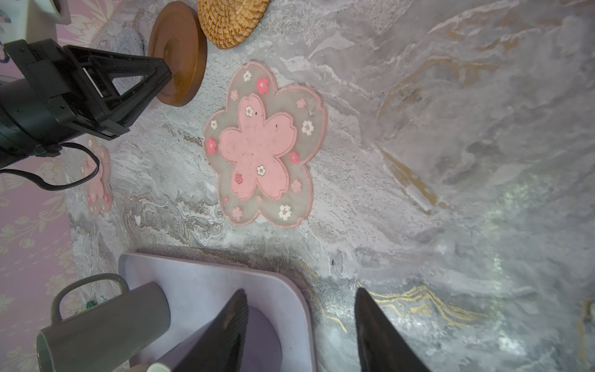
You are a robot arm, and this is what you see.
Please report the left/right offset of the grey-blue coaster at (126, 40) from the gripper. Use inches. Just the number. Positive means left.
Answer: 10.1
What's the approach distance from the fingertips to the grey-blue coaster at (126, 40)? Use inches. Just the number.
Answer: 12.2
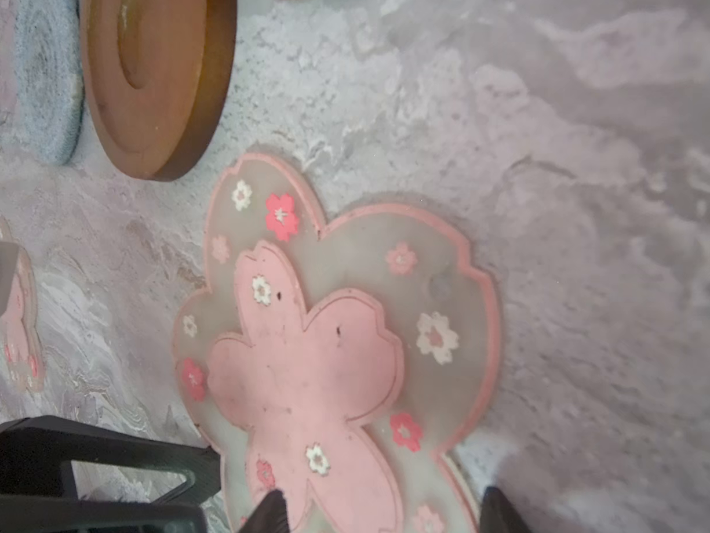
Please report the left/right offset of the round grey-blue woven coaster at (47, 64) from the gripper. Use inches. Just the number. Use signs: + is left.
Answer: 7.5
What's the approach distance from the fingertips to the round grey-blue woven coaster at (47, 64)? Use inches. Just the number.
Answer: 7.8
